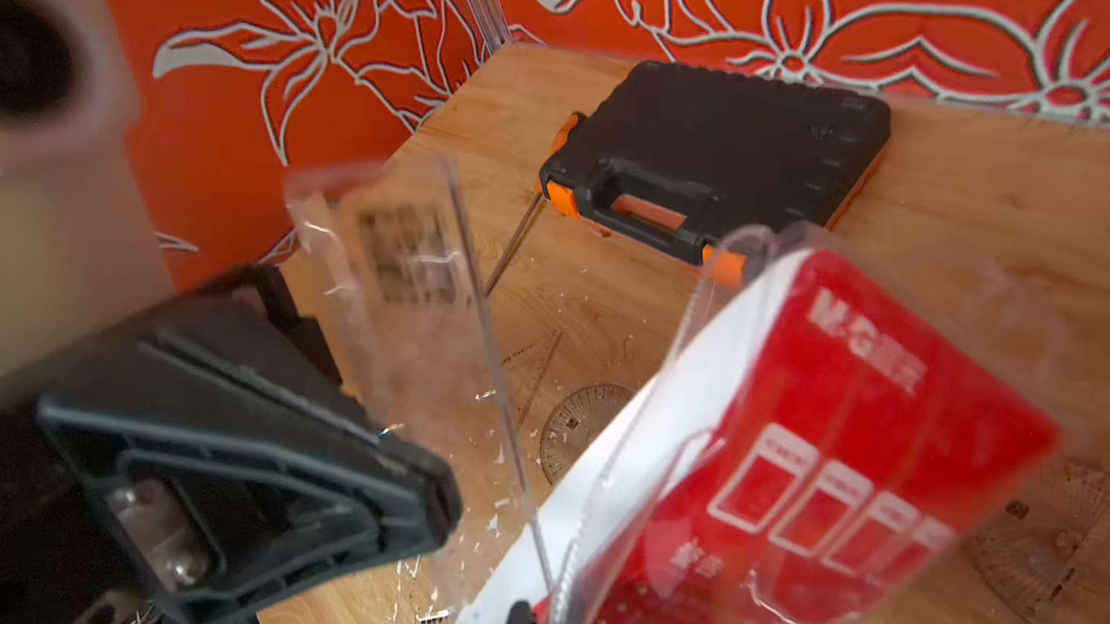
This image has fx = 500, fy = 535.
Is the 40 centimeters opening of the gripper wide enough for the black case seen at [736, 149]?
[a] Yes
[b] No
[a] Yes
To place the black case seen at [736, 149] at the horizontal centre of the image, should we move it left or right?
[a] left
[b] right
[a] left
